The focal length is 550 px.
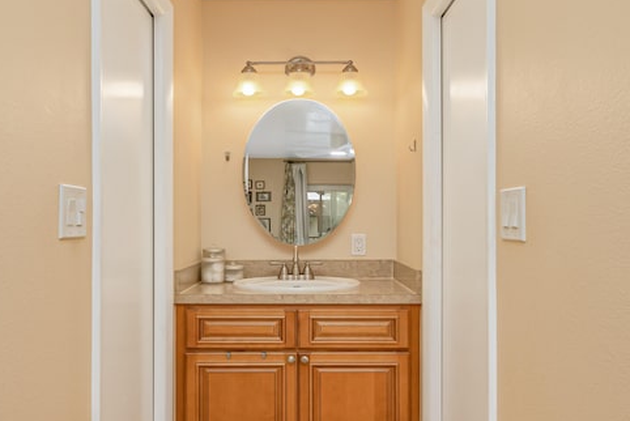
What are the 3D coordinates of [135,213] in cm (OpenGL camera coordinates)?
(-63, -1, -188)

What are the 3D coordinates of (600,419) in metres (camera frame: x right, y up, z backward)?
(0.45, -0.33, -0.86)

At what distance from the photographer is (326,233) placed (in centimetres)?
284

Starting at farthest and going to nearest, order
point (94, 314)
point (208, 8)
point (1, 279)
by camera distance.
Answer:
point (208, 8) → point (94, 314) → point (1, 279)

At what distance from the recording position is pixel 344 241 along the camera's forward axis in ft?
9.42

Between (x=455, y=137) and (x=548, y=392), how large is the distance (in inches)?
43.2

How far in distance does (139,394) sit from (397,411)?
3.50 feet

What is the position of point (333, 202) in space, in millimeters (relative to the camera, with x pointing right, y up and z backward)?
(97, 43, -2857)

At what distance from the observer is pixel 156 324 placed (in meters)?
2.10

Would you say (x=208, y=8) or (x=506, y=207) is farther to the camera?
(x=208, y=8)

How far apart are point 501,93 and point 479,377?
849 mm

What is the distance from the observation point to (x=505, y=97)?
1.29m

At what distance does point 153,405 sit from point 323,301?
0.79 m

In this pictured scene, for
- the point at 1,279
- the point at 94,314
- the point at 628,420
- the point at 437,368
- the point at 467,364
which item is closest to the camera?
the point at 628,420

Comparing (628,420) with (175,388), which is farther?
(175,388)

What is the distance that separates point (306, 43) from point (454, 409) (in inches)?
76.0

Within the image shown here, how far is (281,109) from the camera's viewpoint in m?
2.87

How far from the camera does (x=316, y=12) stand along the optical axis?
2.91 metres

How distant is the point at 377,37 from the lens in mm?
2916

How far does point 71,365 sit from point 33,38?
707 millimetres

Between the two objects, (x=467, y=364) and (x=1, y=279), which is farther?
(x=467, y=364)

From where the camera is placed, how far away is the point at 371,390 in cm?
229

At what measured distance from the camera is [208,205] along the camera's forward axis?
2.85 meters
